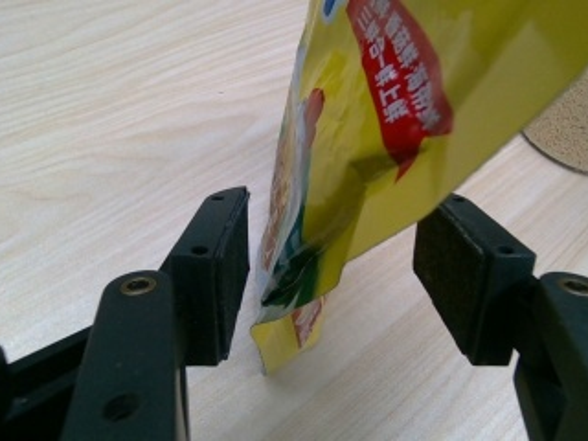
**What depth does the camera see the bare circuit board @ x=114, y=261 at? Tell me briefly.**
I'd need a view that shows the bare circuit board, and this one doesn't.

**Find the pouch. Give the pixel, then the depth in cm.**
x=359, y=138, 6.1 centimeters

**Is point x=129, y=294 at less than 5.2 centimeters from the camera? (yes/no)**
no

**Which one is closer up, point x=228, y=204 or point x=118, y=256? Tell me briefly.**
In the depth comparison of point x=228, y=204 and point x=118, y=256, the closer one is point x=228, y=204.

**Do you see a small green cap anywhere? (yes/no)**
no

